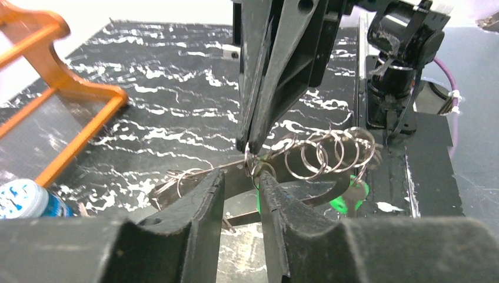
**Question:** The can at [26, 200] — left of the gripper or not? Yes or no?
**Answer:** Yes

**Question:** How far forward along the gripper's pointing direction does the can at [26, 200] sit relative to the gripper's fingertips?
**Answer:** 50 millimetres

